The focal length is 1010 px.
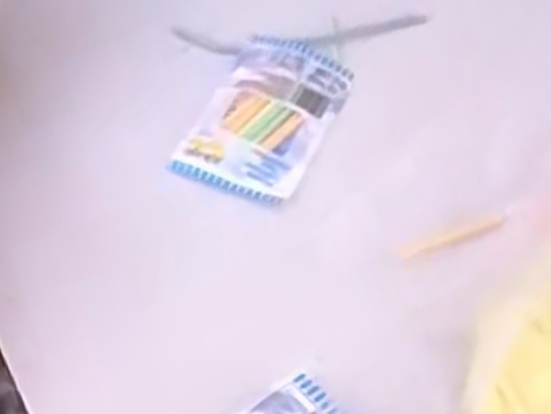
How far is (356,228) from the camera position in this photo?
51.4 cm

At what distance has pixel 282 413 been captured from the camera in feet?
1.437

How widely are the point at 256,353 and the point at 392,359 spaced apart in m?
0.065

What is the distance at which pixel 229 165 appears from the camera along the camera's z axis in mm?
533

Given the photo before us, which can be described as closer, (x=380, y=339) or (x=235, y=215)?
(x=380, y=339)

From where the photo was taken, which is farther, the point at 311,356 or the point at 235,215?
the point at 235,215

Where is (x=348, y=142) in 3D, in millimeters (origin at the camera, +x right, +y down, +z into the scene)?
(39, -35, 548)

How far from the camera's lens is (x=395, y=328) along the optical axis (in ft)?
1.543

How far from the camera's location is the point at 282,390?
17.46 inches

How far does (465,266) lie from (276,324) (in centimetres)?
9.5

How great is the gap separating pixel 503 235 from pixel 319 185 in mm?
100

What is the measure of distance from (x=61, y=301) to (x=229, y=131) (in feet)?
0.411

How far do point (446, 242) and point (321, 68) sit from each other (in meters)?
0.132

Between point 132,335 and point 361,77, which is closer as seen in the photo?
point 132,335

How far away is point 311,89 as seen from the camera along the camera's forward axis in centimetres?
55.9

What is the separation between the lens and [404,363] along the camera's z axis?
0.455 meters

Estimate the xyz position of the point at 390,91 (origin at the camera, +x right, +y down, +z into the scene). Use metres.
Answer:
(0.063, -0.064, 0.561)

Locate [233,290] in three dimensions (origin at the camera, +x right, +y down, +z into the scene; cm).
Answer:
(-2.1, 4.2, 50.2)

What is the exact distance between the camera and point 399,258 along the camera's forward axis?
0.497m

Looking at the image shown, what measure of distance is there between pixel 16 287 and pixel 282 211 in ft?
0.468

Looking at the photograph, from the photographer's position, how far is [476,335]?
456 millimetres
